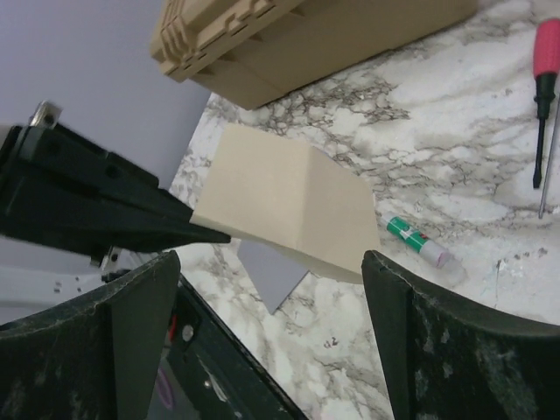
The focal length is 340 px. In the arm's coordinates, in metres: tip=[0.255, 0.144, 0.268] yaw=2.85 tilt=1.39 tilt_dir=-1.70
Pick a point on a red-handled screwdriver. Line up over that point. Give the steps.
Red-handled screwdriver: pixel (547, 70)
Where the gripper would land: (460, 322)
Offset right in the image ≈ 0.132 m
Offset up in the image ≈ 0.206 m
Image right, in the arm's axes = (cos(yaw), sin(yaw)) = (cos(2.85), sin(2.85)) = (-0.958, 0.287)
Image up, in the arm's axes = (-sin(yaw), cos(yaw)) = (-0.287, -0.958)
Move = offset right * image right + offset up * image up = 0.132 * (-0.958, 0.287) + 0.206 * (-0.287, -0.958) = (-0.186, -0.159) m
Goal = tip + move = (0.255, 0.144) + (-0.186, -0.159) = (0.069, -0.015) m
Distance to move = sqrt((-0.186)^2 + (-0.159)^2) = 0.245 m
Lined up before the move (within 0.02 m)? 0.245 >= 0.02, so no
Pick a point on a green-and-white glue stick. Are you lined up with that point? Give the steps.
Green-and-white glue stick: pixel (430, 249)
Where the gripper would land: (460, 322)
Offset right in the image ≈ -0.006 m
Offset up in the image ≈ 0.068 m
Image right, in the arm's axes = (cos(yaw), sin(yaw)) = (cos(2.85), sin(2.85)) = (-0.958, 0.287)
Image up, in the arm's axes = (-sin(yaw), cos(yaw)) = (-0.287, -0.958)
Move = offset right * image right + offset up * image up = -0.006 * (-0.958, 0.287) + 0.068 * (-0.287, -0.958) = (-0.014, -0.067) m
Goal = tip + move = (0.255, 0.144) + (-0.014, -0.067) = (0.241, 0.077) m
Distance to move = sqrt((-0.014)^2 + (-0.067)^2) = 0.068 m
Lined up (within 0.02 m)? 0.068 >= 0.02, so no
